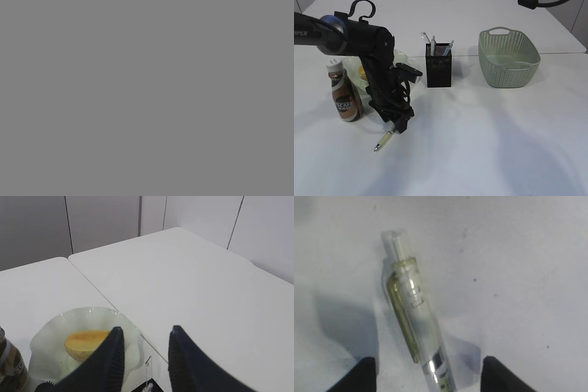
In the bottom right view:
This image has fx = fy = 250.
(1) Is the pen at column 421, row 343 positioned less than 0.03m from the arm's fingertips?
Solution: yes
